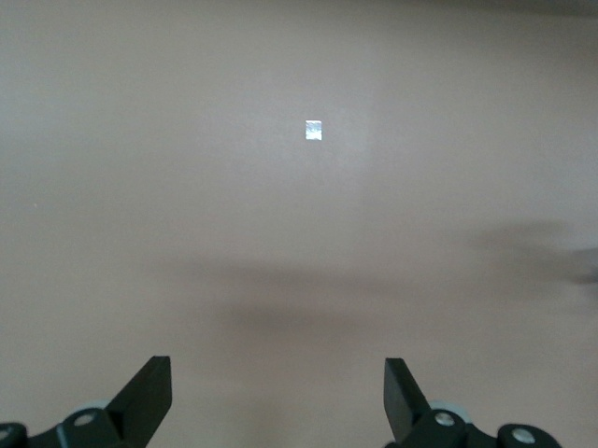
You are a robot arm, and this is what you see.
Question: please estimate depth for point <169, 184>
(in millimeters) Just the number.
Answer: 587

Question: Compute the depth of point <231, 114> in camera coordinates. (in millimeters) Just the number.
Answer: 571

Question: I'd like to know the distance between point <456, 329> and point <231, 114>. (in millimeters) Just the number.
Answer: 518

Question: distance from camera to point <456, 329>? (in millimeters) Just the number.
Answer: 615

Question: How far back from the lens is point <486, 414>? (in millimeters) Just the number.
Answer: 634

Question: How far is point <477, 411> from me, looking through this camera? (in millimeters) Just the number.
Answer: 633

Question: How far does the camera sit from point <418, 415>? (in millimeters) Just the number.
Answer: 113

